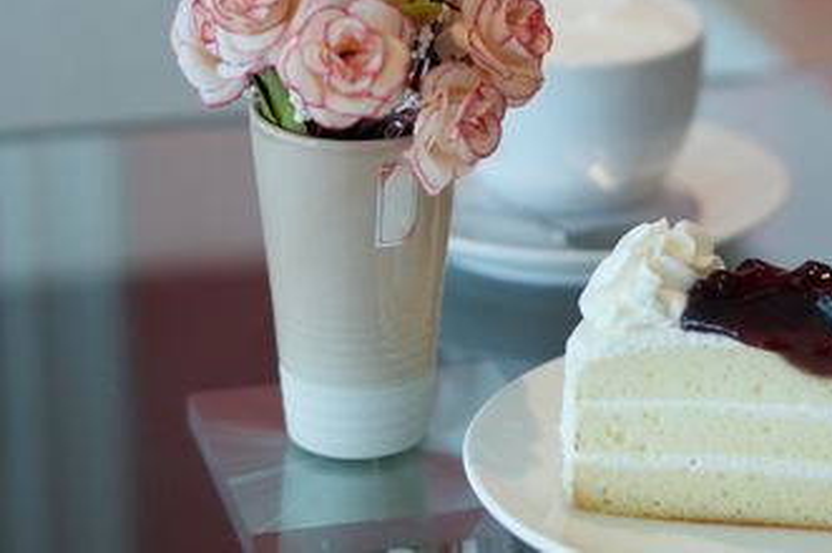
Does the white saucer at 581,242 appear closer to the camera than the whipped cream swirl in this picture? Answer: No
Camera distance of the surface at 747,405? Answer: 80.8 centimetres
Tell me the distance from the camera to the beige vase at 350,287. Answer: 84.8 centimetres
